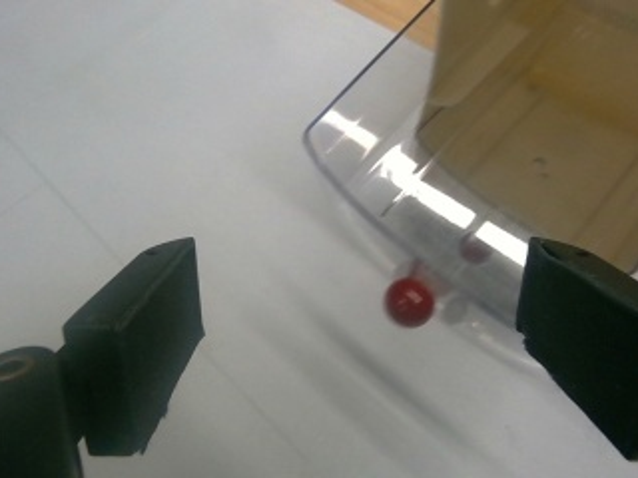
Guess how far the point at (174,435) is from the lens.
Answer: about 24.4 cm
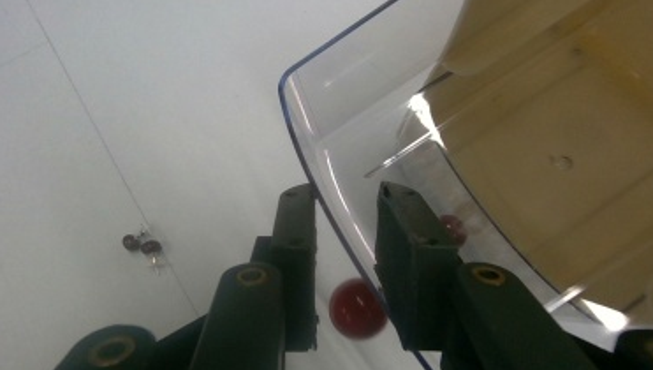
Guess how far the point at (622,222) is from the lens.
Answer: about 22.8 cm
